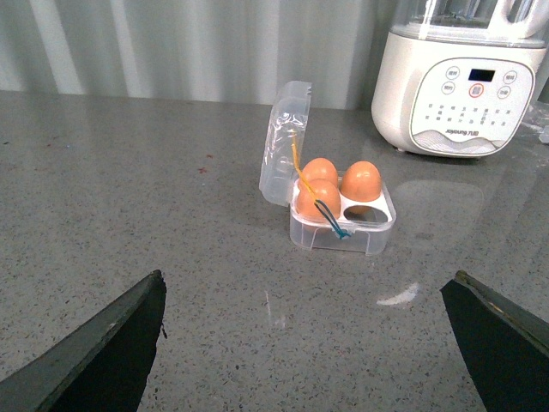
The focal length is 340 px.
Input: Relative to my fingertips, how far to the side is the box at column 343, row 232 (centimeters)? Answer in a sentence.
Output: With respect to the gripper tips, the lateral displacement of the box at column 343, row 232 is 5 cm to the right.
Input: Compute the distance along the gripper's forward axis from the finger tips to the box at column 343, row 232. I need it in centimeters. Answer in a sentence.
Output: Along where the gripper points, the separation between its tips and the box at column 343, row 232 is 18 cm.
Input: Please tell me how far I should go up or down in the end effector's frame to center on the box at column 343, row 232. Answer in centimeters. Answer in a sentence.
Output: The gripper's vertical error to the box at column 343, row 232, expressed in its own frame, is 10 cm down.
